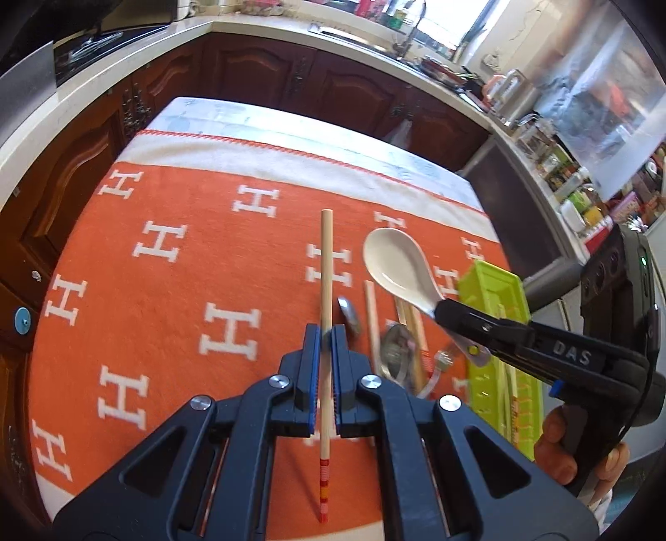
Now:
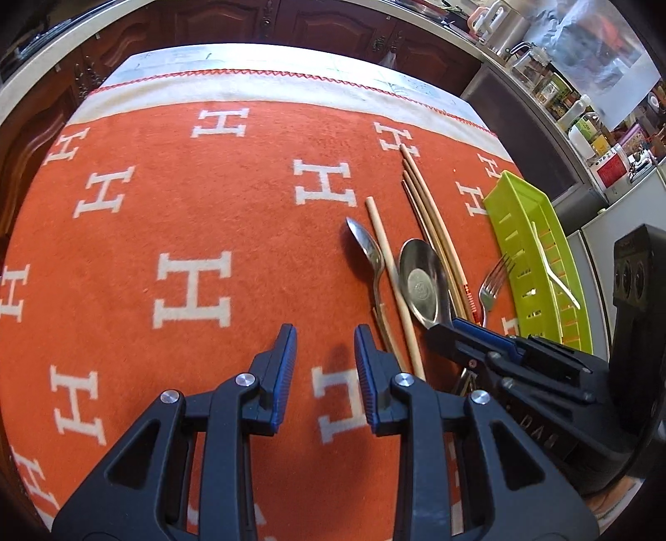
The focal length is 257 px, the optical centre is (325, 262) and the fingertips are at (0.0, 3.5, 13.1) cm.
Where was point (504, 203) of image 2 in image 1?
[472, 287]
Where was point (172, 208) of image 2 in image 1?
[218, 270]
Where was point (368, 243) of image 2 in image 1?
[354, 317]
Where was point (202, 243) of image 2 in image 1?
[239, 301]
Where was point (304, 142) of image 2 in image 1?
[318, 229]
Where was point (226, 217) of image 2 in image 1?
[258, 285]
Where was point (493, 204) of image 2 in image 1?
[464, 285]
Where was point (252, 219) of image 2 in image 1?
[276, 289]
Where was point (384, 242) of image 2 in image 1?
[371, 318]
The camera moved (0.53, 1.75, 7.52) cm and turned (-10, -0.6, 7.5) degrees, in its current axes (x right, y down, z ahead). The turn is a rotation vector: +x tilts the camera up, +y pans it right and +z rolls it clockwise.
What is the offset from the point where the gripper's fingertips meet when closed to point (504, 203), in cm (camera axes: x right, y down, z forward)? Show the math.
In image 1: (472, 287)
Lens distortion: too large to triangulate
Depth by eye ≈ 21.9 cm
Right of the camera ≈ 18.9 cm
Down from the camera ≈ -6.2 cm
Offset = (right, down, depth) − fingertips = (18.9, -6.2, 21.9) − (0.0, 3.5, 13.1) = (18.9, -9.7, 8.8) cm
If I closed now, would that point be between the fingertips? no
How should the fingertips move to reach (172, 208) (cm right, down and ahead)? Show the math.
In image 1: (218, 270)
Lens distortion: too large to triangulate
Depth by eye ≈ 14.8 cm
Right of the camera ≈ -10.3 cm
Down from the camera ≈ -3.6 cm
Offset = (right, down, depth) − fingertips = (-10.3, -3.6, 14.8) − (0.0, 3.5, 13.1) = (-10.3, -7.1, 1.7) cm
If I closed now, would that point be between the fingertips? no
